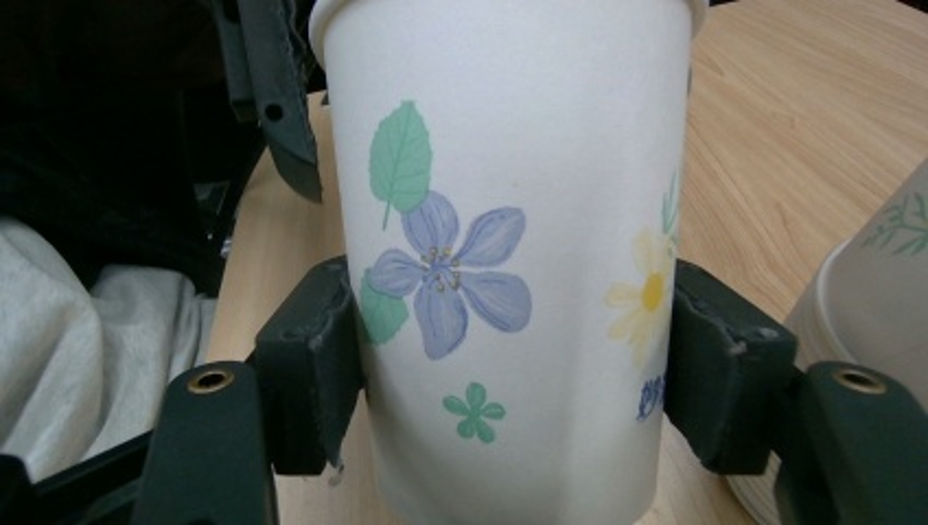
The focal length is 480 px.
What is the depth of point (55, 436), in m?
0.206
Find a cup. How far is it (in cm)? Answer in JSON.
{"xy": [504, 165], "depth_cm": 5.9}
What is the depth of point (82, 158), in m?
0.328
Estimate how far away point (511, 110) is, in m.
0.058
